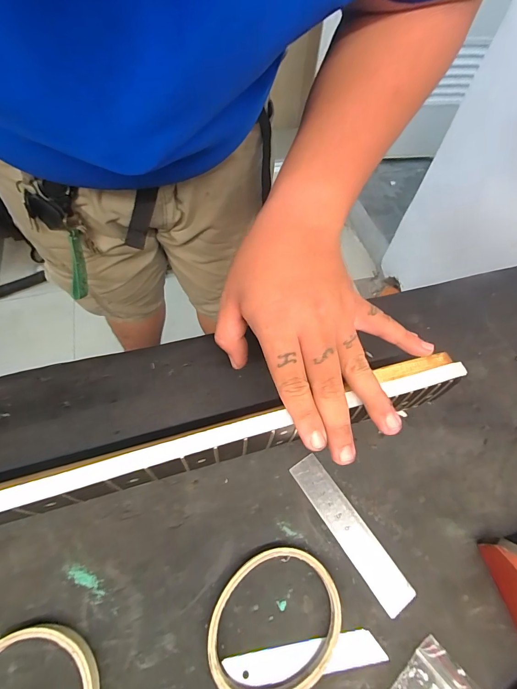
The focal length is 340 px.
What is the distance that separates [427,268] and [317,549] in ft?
3.229

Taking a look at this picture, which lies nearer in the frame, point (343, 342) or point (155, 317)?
point (343, 342)

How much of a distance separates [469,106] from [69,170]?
931 mm

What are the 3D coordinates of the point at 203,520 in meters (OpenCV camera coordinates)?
(-0.043, 0.138, 0.265)

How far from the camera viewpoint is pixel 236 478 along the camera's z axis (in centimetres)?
28.1

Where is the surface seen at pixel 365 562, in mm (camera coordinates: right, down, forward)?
(79, 162, 251)

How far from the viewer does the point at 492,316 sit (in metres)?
0.371

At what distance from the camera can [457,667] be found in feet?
0.684

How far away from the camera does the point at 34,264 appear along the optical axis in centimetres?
134.4

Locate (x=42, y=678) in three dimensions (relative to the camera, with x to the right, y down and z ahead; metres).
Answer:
(-0.136, 0.211, 0.214)

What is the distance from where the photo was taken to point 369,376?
243mm

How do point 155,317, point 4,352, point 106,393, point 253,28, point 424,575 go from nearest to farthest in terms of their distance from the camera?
point 253,28, point 424,575, point 106,393, point 155,317, point 4,352

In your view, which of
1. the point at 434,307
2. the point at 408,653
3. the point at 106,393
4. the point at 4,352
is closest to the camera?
the point at 408,653

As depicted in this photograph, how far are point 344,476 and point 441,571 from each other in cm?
9.3

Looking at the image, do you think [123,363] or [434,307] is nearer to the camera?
[123,363]

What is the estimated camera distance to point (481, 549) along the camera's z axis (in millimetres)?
254

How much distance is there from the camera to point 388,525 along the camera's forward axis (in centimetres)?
26.6

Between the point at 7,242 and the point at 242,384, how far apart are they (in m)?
1.488

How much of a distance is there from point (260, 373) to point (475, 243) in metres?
0.849

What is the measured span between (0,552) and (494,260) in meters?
1.035

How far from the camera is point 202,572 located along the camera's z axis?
24.7 cm

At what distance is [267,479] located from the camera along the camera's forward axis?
280mm

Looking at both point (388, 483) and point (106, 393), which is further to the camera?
point (106, 393)
